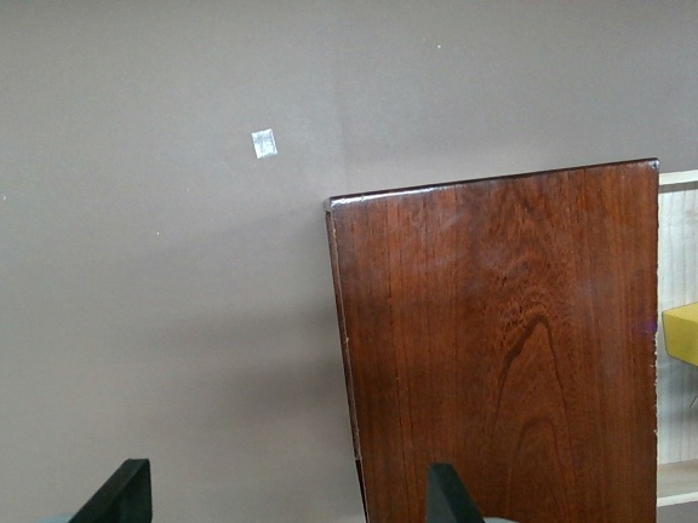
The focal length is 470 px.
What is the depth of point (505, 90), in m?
0.542
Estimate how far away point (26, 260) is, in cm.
55.7
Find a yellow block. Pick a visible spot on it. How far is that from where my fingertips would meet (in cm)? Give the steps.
Where the fingertips would meet: pixel (290, 473), depth ≈ 16.4 cm
Yellow block: pixel (684, 321), depth ≈ 45.7 cm
Forward = object depth − fingertip depth = 45.7 − 16.4 = 29.3 cm
Right of the fingertips ≈ 36.8 cm
Down from the fingertips ≈ -3.7 cm
Distance = √(forward² + right² + down²) = √(29.3² + 36.8² + (-3.7)²) = 47.2 cm
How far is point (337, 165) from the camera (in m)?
0.551
